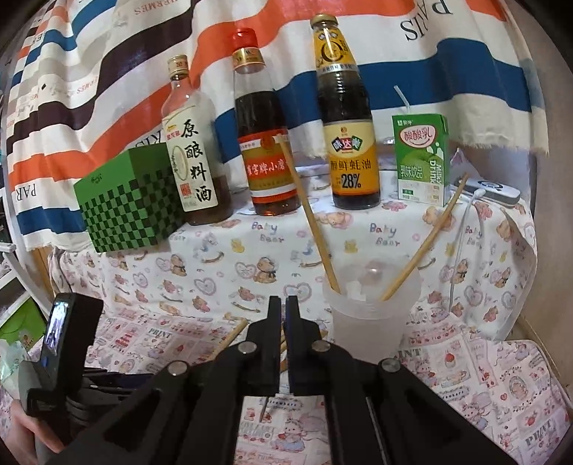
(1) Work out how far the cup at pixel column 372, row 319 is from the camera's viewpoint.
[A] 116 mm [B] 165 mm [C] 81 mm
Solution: B
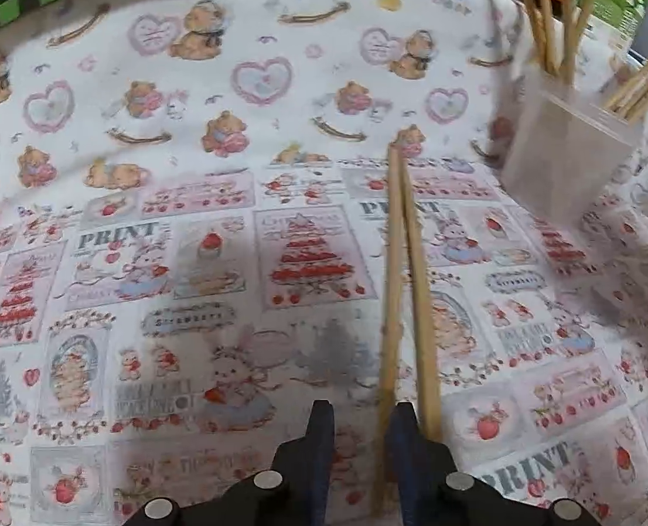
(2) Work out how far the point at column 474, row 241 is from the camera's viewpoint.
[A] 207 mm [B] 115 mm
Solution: A
